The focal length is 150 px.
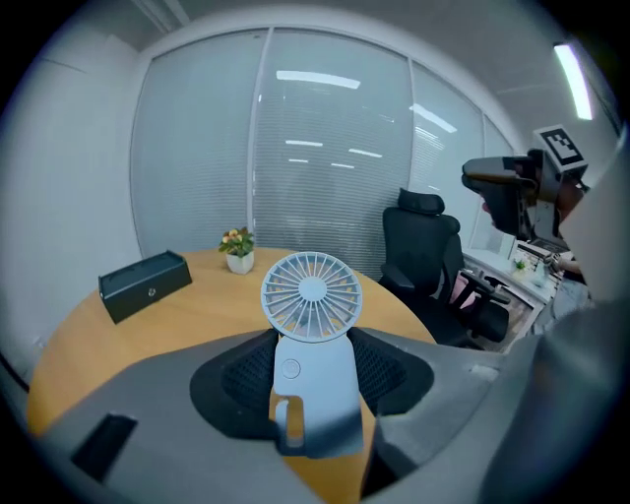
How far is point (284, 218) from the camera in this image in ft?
3.16

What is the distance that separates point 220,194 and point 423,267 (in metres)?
1.44

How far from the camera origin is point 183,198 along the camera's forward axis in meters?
0.82

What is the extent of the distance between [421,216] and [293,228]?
0.87m

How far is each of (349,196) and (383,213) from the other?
25.0cm

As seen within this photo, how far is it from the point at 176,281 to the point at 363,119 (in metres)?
1.30

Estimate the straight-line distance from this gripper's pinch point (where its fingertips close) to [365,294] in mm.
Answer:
347

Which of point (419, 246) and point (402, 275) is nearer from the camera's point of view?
point (402, 275)

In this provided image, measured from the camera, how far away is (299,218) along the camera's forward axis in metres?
0.98

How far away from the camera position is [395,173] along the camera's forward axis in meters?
0.93

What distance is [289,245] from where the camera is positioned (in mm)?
1032

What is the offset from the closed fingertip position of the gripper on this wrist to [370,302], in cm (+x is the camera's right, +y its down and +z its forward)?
(14.7, 8.6, 27.3)

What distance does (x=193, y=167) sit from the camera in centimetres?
75.9

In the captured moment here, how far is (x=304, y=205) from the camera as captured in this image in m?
0.95

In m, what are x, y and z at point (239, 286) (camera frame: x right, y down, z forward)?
(-0.215, 0.101, 0.397)

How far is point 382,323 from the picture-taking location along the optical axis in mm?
307

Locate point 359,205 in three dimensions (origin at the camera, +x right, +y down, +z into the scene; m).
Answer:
(0.318, -0.328, 0.988)

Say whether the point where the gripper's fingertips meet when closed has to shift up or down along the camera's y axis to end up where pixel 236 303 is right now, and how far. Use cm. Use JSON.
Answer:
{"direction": "down", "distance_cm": 7.3}

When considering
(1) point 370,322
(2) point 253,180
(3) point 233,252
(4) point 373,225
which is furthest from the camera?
(4) point 373,225

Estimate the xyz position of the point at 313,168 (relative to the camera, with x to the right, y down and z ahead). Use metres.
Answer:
(-0.005, -0.534, 0.878)

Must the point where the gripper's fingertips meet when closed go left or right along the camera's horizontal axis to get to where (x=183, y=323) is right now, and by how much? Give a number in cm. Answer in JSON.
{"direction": "left", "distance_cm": 28.5}

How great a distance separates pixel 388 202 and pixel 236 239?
1024 mm

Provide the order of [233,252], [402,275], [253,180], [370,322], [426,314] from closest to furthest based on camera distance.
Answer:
[370,322], [233,252], [402,275], [426,314], [253,180]

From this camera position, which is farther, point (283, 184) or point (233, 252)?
point (283, 184)

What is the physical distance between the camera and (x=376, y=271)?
1184 millimetres

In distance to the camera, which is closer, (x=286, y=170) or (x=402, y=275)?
(x=402, y=275)

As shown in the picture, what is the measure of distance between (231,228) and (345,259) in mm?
842
